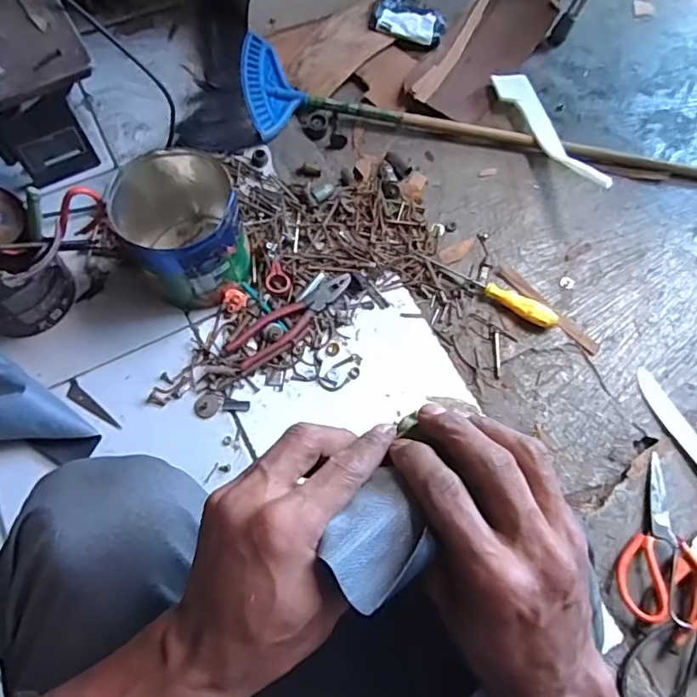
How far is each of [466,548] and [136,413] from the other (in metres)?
0.567

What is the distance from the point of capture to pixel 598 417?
74.7 centimetres

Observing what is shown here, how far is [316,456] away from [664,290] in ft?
2.370

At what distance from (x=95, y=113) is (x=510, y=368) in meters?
0.754

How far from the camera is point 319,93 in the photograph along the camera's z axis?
3.005 ft

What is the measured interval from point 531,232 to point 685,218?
240 mm

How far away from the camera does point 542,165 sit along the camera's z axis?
0.888m

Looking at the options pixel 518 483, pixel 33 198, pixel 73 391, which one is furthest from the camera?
pixel 73 391

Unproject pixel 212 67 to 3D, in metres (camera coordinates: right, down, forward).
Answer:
(-0.217, -0.447, 0.888)

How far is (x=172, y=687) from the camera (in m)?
0.258

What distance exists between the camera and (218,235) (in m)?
0.659

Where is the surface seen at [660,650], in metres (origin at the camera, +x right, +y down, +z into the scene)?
(0.362, 0.351, 0.648)

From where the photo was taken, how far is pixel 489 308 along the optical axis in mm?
806

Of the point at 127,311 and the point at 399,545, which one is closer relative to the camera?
the point at 399,545

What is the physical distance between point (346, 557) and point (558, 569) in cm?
9.4

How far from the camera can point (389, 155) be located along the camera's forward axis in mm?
885

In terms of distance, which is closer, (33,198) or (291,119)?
(33,198)

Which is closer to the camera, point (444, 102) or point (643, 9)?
point (444, 102)

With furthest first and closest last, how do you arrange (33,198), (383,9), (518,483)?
(383,9) → (33,198) → (518,483)

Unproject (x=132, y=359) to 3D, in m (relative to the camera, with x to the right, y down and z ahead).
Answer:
(-0.290, 0.014, 0.748)

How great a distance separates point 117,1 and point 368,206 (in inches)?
23.80

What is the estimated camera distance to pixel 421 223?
0.849 metres

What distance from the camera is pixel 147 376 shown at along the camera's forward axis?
28.90 inches
